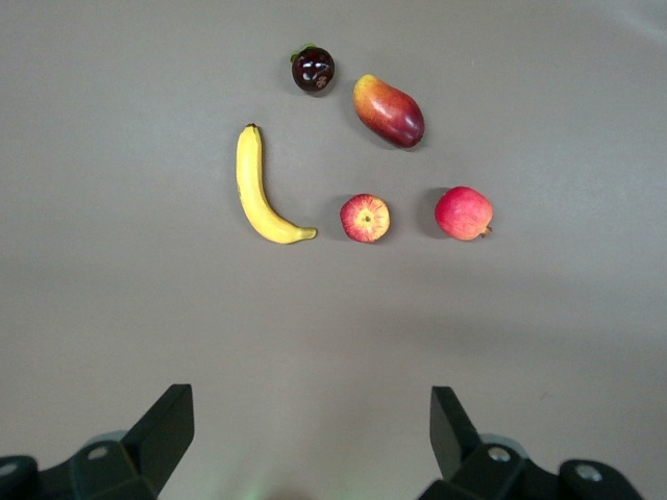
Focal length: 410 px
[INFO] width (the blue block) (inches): No blue block visible
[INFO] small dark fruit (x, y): (314,69)
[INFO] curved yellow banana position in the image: (262,194)
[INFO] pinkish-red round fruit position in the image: (464,213)
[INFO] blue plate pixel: Not found
